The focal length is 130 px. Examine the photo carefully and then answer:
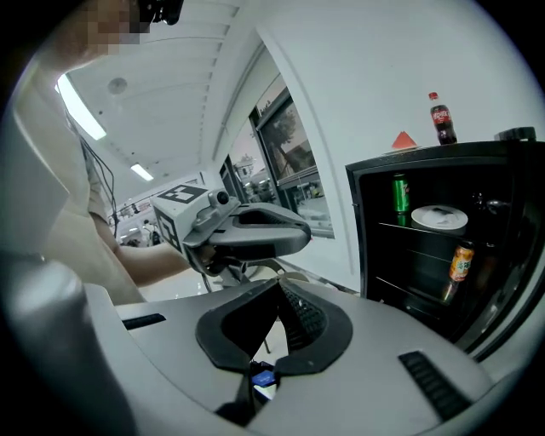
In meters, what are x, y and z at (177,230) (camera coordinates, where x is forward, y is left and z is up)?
(0.111, 0.103, -0.014)

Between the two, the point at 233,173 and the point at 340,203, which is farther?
the point at 233,173

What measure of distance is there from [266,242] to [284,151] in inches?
57.72

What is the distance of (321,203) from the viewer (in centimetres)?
136.5

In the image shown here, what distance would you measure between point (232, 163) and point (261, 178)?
1.125 meters

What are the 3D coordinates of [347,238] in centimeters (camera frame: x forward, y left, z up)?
(77.7, -45.7, -14.4)

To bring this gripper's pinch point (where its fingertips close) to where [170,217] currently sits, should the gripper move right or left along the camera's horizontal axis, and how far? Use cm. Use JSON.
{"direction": "left", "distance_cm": 10.1}

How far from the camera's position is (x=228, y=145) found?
2275 mm

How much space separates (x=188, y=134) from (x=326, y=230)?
11.064 ft

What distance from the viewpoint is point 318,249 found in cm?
116.2

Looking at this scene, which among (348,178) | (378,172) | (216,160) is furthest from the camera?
(216,160)

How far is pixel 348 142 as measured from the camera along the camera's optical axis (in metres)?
0.544

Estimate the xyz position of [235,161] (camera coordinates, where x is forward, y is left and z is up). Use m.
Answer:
(2.484, 0.889, 1.160)

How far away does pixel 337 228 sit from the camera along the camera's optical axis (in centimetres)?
80.9

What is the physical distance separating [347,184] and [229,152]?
2588mm

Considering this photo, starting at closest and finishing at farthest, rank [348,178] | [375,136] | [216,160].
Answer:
1. [348,178]
2. [375,136]
3. [216,160]

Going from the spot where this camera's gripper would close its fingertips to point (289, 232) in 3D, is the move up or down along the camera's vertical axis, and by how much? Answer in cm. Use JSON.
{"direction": "up", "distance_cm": 3.9}

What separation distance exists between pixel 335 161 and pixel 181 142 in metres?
3.445

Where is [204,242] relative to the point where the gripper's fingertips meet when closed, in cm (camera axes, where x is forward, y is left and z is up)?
(1.1, 6.7, 2.7)

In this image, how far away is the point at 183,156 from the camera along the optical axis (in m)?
2.934

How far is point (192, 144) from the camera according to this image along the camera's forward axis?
2683 mm

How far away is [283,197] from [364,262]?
143.7cm

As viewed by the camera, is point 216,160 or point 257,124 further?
point 216,160

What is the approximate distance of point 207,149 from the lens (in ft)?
10.055

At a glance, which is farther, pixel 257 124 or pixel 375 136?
pixel 257 124

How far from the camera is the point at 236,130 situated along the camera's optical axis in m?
1.830

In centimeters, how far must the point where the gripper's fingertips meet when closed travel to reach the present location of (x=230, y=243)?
4.8
